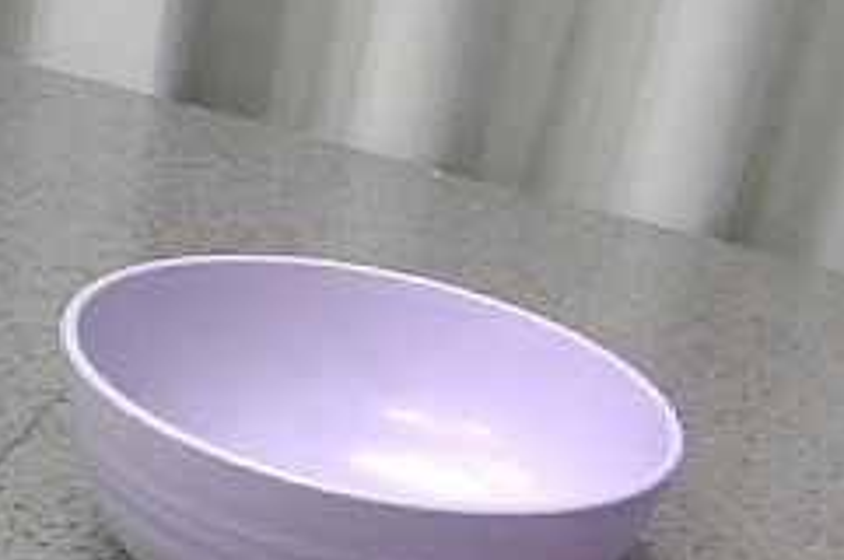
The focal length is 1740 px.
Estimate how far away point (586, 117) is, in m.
0.820
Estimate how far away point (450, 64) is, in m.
0.793
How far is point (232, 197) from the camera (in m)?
0.677
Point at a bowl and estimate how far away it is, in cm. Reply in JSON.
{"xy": [376, 449], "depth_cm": 43.9}
